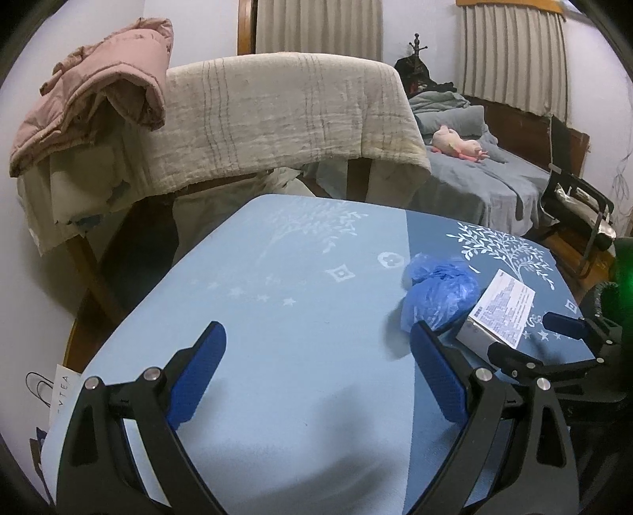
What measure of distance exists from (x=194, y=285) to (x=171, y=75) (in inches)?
16.86

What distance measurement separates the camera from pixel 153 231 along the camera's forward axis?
4.321 feet

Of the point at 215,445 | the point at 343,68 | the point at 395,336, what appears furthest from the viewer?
the point at 343,68

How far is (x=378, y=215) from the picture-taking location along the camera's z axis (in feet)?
1.223

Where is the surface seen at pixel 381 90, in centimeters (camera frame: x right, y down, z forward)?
(15.6, -42.0, 48.4)

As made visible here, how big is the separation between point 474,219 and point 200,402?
86.9cm

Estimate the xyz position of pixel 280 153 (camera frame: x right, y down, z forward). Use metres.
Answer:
(-0.084, -0.235, 0.498)

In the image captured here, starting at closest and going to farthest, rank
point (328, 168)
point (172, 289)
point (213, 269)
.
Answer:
point (172, 289), point (213, 269), point (328, 168)

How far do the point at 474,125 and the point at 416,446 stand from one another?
5.887 ft

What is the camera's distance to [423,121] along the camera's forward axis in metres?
1.365

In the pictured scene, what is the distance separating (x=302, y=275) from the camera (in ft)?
0.862

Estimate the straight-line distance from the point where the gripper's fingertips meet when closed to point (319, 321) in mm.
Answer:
85

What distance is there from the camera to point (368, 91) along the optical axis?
48.1 cm

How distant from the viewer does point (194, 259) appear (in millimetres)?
285

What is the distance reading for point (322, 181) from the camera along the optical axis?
1807 mm

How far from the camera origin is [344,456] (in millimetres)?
119

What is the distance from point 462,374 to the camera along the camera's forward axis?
70mm

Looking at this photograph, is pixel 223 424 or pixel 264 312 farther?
pixel 264 312

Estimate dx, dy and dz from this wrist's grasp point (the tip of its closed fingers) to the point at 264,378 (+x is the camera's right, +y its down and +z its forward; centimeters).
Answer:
(-4.1, 5.5, 3.6)

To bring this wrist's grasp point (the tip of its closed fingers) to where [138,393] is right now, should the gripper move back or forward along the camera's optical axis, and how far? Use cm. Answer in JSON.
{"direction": "back", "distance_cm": 7.8}

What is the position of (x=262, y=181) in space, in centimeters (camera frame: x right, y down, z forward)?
(-46.0, -64.5, 188.6)

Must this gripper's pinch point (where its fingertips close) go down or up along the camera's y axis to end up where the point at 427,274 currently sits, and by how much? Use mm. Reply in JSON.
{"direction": "up", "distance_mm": 21}

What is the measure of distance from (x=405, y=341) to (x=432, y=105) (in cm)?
181.1

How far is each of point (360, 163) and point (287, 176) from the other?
1.457 meters

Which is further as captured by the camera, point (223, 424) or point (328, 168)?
point (328, 168)

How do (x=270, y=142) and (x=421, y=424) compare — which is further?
(x=270, y=142)

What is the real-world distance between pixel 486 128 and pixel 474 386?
2.056 metres
